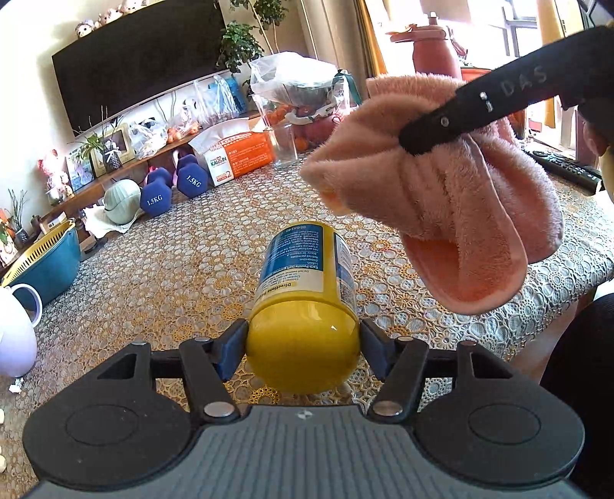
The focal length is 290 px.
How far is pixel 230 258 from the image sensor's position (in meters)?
0.305

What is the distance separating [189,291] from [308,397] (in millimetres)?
173

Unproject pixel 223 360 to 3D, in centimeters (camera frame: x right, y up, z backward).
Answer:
(-2.9, -3.8, -9.7)

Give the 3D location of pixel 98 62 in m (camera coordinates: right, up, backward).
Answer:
(-1.314, 1.239, -1.160)

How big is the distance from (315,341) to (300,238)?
0.076 metres

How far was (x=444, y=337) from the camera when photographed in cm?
16.8

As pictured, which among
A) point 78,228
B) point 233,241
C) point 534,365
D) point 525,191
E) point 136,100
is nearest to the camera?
point 525,191

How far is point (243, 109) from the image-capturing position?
169.3 centimetres

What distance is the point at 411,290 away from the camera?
0.208m

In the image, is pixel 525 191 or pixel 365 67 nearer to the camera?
pixel 525 191

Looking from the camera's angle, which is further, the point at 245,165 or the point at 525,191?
the point at 245,165

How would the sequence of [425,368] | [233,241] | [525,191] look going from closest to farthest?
[425,368]
[525,191]
[233,241]

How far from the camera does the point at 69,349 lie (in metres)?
0.232

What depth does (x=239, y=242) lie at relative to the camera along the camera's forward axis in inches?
12.94

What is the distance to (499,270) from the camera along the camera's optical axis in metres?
0.120

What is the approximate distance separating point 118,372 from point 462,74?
800 mm

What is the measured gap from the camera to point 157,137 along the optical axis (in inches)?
55.02

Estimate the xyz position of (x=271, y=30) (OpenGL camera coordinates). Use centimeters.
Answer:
(-20.3, 144.6, -142.2)

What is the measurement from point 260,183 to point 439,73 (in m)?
0.418

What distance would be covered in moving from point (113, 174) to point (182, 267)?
5.183ft

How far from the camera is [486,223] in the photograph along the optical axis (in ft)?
0.399

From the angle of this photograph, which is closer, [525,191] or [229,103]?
[525,191]

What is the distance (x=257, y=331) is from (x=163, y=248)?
30.5 cm
